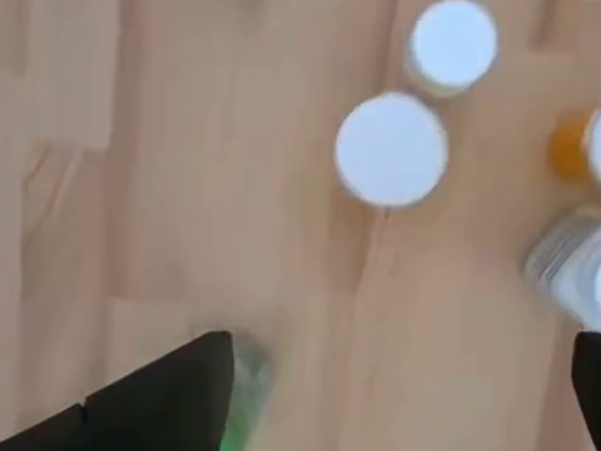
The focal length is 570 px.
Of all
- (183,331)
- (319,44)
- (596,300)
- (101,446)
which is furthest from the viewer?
(183,331)

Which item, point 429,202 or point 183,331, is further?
point 183,331

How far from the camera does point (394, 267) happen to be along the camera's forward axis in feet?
0.98

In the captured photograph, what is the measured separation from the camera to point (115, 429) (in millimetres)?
69

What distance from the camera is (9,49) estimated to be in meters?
0.31

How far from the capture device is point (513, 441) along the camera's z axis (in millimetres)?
301

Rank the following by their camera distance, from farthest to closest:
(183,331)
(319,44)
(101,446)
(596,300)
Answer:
(183,331) > (319,44) > (596,300) > (101,446)

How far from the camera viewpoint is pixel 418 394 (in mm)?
305

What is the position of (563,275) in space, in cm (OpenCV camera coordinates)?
(11.5, 2.2, 23.7)

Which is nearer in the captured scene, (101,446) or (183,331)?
(101,446)

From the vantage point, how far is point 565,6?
0.900 ft

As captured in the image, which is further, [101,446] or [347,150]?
[347,150]

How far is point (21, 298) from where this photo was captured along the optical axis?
32.3 cm

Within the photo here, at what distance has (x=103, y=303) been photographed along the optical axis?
0.32 meters

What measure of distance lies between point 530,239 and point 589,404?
0.21m

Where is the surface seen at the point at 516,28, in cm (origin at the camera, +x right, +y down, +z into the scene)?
(10.8, -9.8, 27.8)

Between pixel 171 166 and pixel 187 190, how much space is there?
0.049ft

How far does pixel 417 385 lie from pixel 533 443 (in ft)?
0.24

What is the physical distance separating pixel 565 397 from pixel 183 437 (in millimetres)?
275

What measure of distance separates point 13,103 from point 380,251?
206 millimetres

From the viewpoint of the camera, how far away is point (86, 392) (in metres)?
0.33

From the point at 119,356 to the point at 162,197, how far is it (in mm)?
92

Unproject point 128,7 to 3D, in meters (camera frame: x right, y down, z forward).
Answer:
(-0.086, -0.109, 0.300)
